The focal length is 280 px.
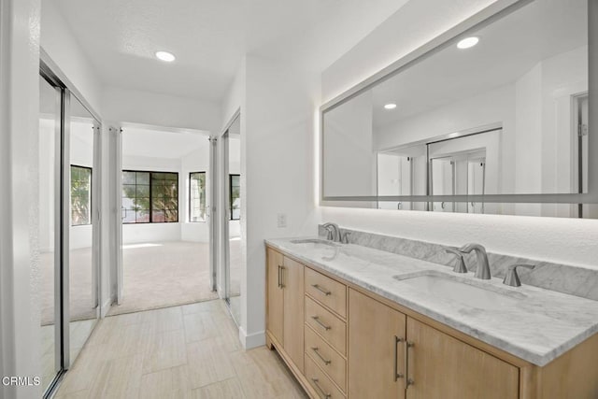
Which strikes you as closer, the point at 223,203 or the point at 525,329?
the point at 525,329

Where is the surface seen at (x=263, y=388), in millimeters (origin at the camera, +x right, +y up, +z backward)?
(-240, -1259, -1853)

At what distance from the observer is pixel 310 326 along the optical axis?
1699mm

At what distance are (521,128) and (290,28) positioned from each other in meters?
1.61

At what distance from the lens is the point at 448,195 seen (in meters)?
1.54

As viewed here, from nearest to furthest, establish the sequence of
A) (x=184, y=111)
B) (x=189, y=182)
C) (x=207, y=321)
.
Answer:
(x=207, y=321) → (x=184, y=111) → (x=189, y=182)

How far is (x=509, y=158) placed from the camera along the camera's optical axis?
50.3 inches

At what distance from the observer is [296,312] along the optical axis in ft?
6.13

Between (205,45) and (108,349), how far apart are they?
2.64 m

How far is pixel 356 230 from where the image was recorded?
2285mm

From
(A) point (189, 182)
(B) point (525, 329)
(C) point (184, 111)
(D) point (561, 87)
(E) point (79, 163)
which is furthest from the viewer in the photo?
(A) point (189, 182)

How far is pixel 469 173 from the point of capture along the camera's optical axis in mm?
1439

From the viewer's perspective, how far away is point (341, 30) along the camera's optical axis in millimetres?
2043

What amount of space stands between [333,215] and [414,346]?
165 centimetres

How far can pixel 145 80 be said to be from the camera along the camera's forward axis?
294 centimetres

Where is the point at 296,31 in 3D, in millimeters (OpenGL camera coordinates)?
(-17, 1245, -2055)

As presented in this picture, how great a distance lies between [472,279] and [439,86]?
1.06 meters

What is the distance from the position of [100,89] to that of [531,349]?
12.4 feet

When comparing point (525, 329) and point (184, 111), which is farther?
point (184, 111)

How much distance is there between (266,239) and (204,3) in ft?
5.75

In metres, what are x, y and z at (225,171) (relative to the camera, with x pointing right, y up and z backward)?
(-0.89, 0.34, -3.38)

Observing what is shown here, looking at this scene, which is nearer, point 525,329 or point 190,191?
point 525,329

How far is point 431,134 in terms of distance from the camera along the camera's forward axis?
1670 mm
